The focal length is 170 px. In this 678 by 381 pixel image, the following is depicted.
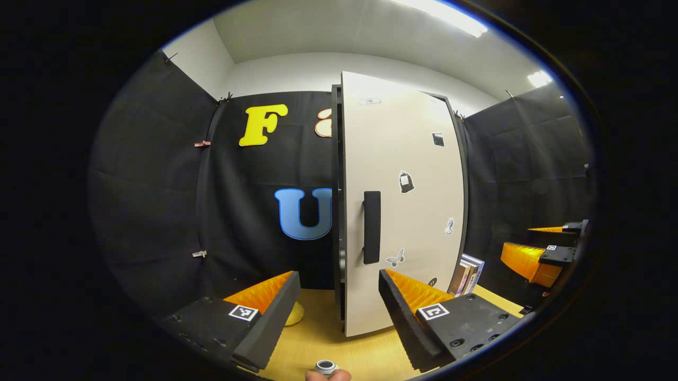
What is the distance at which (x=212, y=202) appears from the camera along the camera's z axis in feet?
2.524

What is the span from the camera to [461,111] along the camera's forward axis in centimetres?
93.6

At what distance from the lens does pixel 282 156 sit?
84.7 centimetres

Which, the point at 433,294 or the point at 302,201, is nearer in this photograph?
the point at 433,294

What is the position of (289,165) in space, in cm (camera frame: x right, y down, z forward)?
(-25.2, -16.0, 84.9)

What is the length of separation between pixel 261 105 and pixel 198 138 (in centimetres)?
45.3

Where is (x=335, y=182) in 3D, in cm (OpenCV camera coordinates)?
(-0.7, -2.8, 41.6)

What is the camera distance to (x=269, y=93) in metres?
0.855

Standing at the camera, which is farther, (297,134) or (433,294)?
(297,134)

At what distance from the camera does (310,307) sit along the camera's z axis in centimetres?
62.4

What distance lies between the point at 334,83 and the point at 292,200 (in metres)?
0.891

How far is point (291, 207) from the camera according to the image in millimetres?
836

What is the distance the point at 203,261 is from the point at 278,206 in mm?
628

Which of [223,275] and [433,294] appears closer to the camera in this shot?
[433,294]

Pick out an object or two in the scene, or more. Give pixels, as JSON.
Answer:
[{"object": "pale cabinet door", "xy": [408, 211]}, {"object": "wooden tabletop", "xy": [318, 344]}]

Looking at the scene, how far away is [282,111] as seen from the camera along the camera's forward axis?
858 mm

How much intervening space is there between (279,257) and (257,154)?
2.121 feet

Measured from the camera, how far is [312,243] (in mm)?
836
